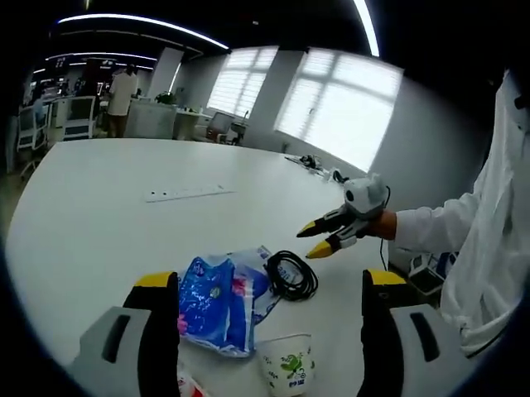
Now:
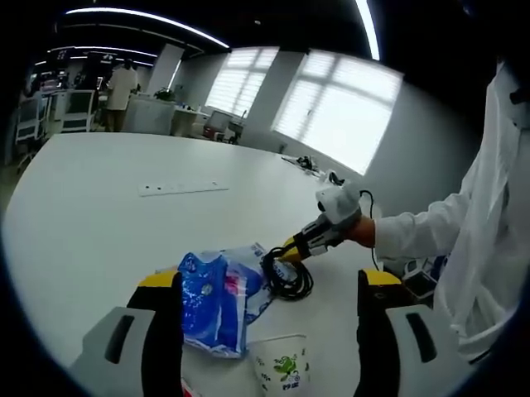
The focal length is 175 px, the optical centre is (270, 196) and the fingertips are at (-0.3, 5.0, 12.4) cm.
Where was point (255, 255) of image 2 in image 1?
[261, 257]
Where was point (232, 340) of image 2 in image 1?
[240, 340]
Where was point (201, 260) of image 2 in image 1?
[209, 264]
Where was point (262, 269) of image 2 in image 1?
[266, 271]
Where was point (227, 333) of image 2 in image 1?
[235, 334]
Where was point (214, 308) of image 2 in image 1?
[222, 309]
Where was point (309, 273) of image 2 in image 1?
[314, 274]
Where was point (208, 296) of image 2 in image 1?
[216, 298]
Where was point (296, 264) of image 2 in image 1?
[301, 265]
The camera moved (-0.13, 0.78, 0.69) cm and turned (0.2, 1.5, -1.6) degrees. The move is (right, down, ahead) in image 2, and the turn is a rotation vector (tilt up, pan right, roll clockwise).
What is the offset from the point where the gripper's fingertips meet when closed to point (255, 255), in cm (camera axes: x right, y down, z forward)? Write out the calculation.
Same point in image 1: (261, 257)
Lens distortion: small
Without the rotation = (261, 257) rotated by (-0.2, -1.5, 1.6) degrees = (255, 257)
Shift in y = 257 - 255 = 2 px, too small to triangulate
Depth by eye ~ 32.2 cm
Right of the camera ~ -2.9 cm
Down from the camera ~ 11.2 cm
From the fingertips = (right, down, depth) - fingertips = (-2.9, 11.2, 32.2) - (-0.3, 5.0, 12.4) = (-2.6, 6.2, 19.8) cm
Is that point where the fingertips would close? no
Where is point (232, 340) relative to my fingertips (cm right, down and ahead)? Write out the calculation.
Same point in image 1: (240, 340)
Lens distortion: too large to triangulate
Depth by eye ~ 15.2 cm
Right of the camera ~ -4.5 cm
Down from the camera ~ 17.1 cm
From the fingertips = (right, down, depth) - fingertips = (-4.5, 17.1, 15.2) - (-0.3, 5.0, 12.4) = (-4.2, 12.1, 2.8) cm
Is that point where the fingertips would close? no
